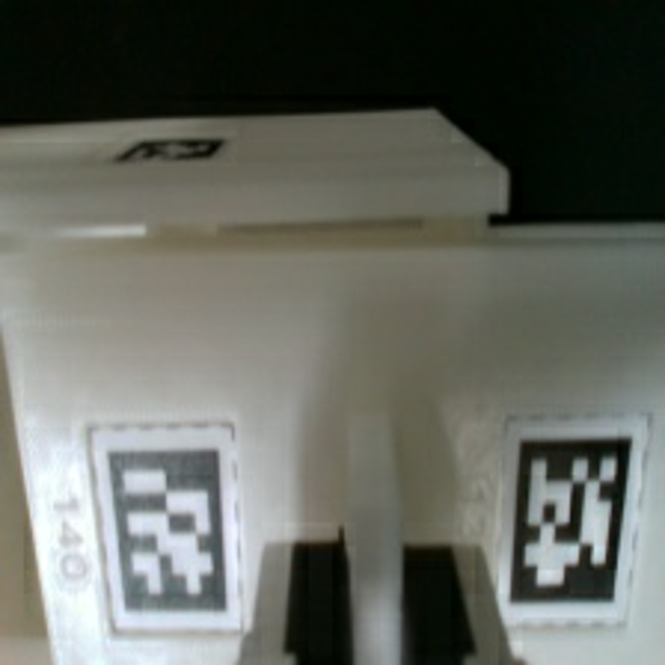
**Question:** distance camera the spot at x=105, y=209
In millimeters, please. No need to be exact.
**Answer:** About 77mm.

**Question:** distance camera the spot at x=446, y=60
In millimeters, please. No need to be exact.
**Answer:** About 126mm.

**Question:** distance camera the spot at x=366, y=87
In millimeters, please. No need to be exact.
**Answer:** About 127mm.

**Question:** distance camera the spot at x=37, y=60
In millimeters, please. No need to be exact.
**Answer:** About 126mm.

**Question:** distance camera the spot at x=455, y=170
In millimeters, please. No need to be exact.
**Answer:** About 77mm.

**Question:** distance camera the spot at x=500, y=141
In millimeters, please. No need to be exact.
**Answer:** About 130mm.

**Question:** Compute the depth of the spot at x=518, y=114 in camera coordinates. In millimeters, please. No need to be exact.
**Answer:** The depth is 129mm.

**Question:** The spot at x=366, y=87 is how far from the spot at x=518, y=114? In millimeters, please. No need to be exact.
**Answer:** About 42mm apart.

